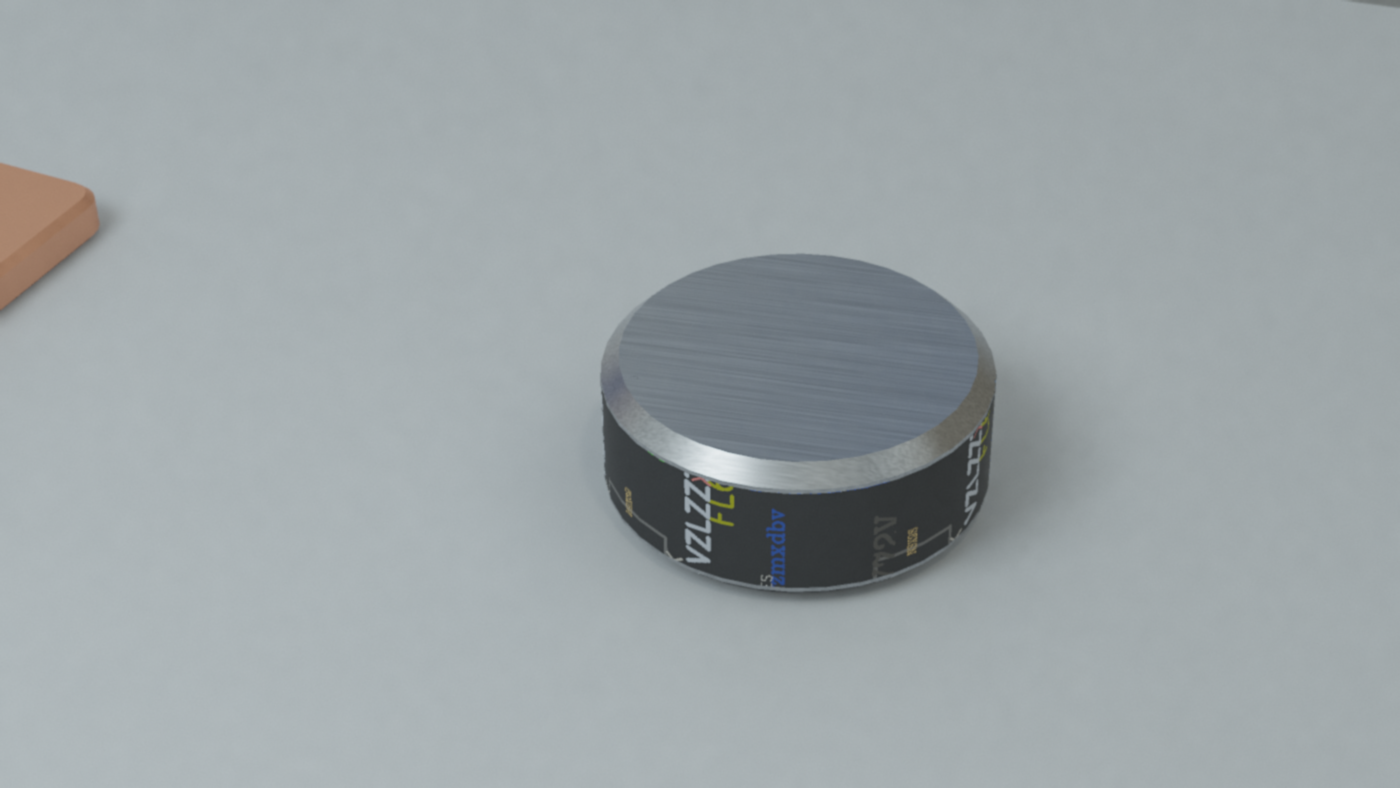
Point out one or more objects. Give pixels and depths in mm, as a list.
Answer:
- can (797, 422): 512 mm

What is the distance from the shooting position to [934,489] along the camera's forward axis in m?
0.513

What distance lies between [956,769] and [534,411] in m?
0.146

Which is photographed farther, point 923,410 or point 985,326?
point 985,326

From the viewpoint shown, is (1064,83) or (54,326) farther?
(1064,83)

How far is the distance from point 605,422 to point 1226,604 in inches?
5.35

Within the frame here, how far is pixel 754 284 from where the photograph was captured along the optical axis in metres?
0.553

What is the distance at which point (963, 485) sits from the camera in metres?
0.522

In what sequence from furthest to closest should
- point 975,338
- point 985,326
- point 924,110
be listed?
point 924,110, point 985,326, point 975,338

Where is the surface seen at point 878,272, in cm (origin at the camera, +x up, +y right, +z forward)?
(2.7, 4.0, 55.7)

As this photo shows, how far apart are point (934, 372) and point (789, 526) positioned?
0.159 feet

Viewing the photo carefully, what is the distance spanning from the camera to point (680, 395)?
52.0 cm

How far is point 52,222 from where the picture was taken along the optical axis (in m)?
0.621

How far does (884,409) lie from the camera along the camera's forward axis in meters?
0.515

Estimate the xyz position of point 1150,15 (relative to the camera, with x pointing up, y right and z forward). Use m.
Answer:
(0.111, 0.132, 0.728)

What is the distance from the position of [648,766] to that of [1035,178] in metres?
0.238

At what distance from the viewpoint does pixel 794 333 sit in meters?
0.538

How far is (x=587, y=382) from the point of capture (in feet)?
1.915
